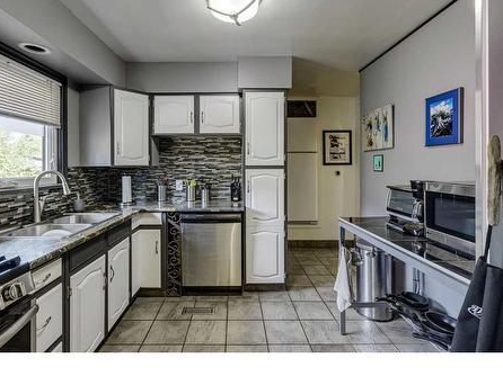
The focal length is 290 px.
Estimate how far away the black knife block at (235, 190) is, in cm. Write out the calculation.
Endpoints: (235, 176), (235, 202)
True size ≈ 29.6 cm
Apparent size = 202 − 176 = 26 px
Depth = focal length × true size ÷ apparent size = 290 × 29.6 ÷ 26 = 330.2 cm
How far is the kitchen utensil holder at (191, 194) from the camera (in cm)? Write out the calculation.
Endpoints: (190, 185), (190, 202)
True size ≈ 19.0 cm
Apparent size = 202 − 185 = 17 px
Depth = focal length × true size ÷ apparent size = 290 × 19.0 ÷ 17 = 324.1 cm
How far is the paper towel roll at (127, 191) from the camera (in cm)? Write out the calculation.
Endpoints: (126, 175), (127, 204)
True size ≈ 31.5 cm
Apparent size = √((127 − 126)² + (204 − 175)²) = 29 px
Depth = focal length × true size ÷ apparent size = 290 × 31.5 ÷ 29 = 315.0 cm
